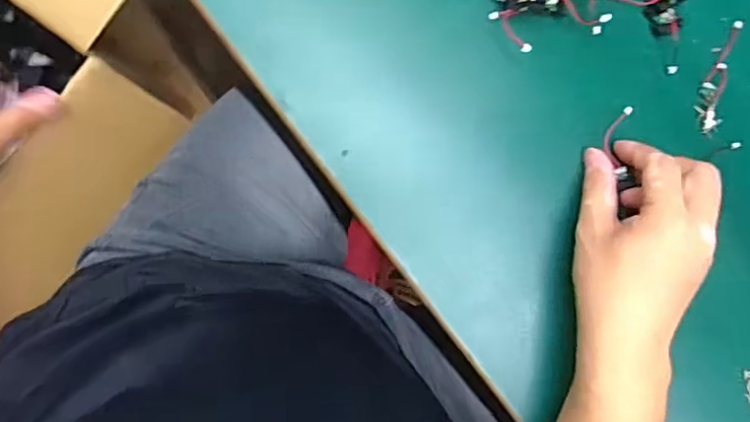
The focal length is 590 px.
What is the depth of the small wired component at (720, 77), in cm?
43.5
